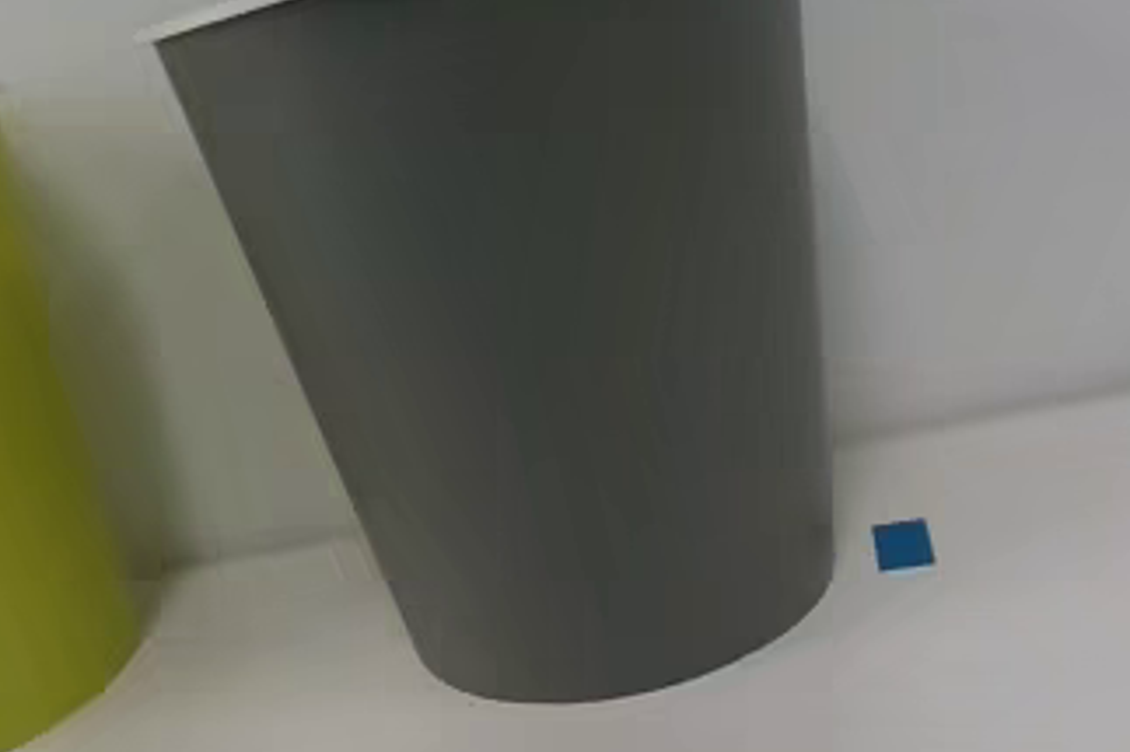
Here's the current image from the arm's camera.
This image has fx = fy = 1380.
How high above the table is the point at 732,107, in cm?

About 16.9 cm

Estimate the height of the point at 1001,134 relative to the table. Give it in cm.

About 11.3 cm

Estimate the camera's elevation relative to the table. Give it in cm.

About 22.5 cm

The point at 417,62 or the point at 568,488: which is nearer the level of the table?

The point at 568,488

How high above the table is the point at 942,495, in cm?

About 0.0 cm

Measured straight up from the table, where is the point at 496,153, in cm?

About 17.6 cm

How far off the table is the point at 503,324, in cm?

About 12.9 cm

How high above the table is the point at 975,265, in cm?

About 6.5 cm

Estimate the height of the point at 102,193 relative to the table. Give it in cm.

About 17.5 cm

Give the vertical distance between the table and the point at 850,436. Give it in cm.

About 0.0 cm

